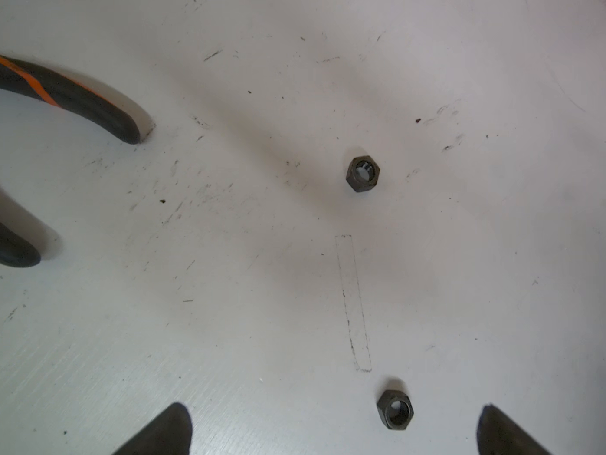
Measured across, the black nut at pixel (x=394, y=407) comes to 0.9in.
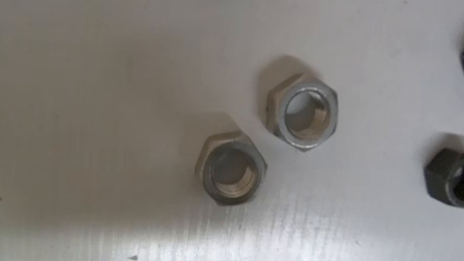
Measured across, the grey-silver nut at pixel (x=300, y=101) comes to 1.0in.
